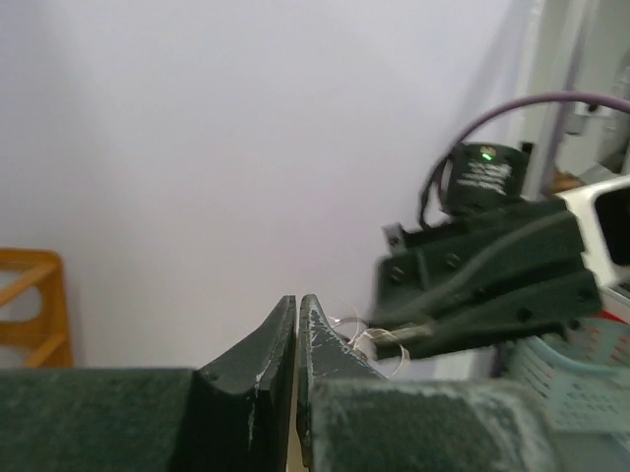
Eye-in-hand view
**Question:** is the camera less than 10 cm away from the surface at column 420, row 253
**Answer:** No.

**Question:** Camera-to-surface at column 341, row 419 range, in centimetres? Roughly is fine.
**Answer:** 3 cm.

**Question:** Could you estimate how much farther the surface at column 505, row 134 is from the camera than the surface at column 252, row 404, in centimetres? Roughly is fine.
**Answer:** 73 cm.

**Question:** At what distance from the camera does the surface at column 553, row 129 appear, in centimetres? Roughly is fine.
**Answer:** 67 cm.

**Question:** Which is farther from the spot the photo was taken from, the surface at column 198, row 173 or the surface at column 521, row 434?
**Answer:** The surface at column 198, row 173.

